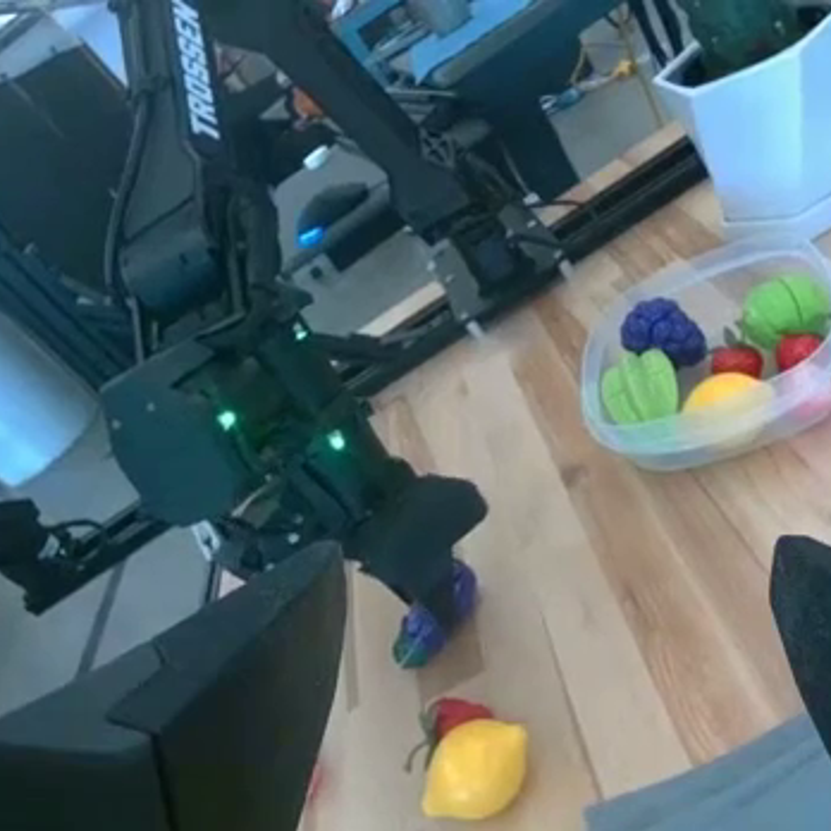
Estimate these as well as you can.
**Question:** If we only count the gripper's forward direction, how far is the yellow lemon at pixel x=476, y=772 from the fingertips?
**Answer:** The yellow lemon at pixel x=476, y=772 is 0.186 meters ahead.

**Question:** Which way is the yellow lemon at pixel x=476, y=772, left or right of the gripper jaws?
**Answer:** Should be left.

